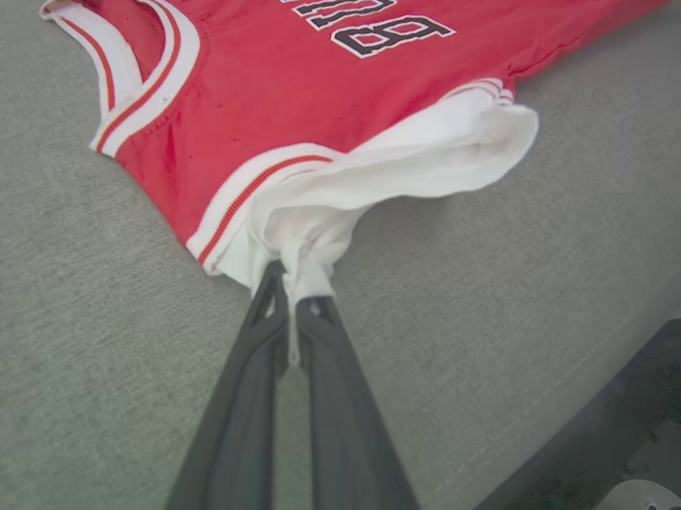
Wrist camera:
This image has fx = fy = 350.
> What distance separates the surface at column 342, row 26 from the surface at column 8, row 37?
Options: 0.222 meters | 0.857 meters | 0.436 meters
0.222 meters
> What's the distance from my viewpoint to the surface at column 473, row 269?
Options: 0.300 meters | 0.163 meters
0.163 meters
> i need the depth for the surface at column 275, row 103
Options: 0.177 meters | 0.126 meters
0.177 meters
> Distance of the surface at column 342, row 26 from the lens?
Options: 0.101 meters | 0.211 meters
0.211 meters
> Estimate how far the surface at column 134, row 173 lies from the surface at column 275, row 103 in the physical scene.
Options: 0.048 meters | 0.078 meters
0.078 meters
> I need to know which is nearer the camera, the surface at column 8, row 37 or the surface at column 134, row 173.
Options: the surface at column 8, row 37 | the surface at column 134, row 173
the surface at column 134, row 173
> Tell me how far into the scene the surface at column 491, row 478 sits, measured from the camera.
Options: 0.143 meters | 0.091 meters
0.143 meters
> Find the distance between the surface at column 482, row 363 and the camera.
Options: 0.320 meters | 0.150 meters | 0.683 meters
0.150 meters
